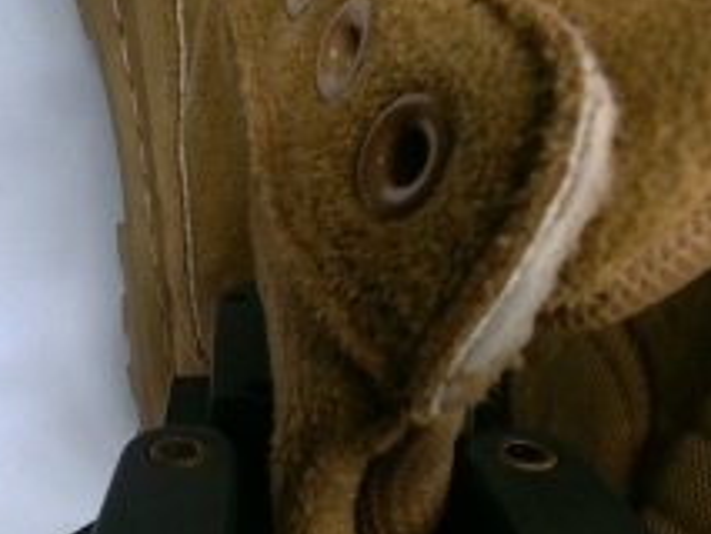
Tell me how far into the scene pixel (x=625, y=221) sits, measured from the camera. [cm]
About 5.5 cm.
From the viewpoint of this shot, is pixel (x=479, y=478) under 10 cm away?
Yes.
Determine whether pixel (x=589, y=488) or pixel (x=58, y=75) is closer to the camera.
Pixel (x=589, y=488) is in front.
Depth to pixel (x=21, y=335), please. [cm]
The depth is 18.7 cm.
Estimate the real-world distance between pixel (x=555, y=502) and pixel (x=58, y=75). [cm]
The distance is about 16.1 cm.
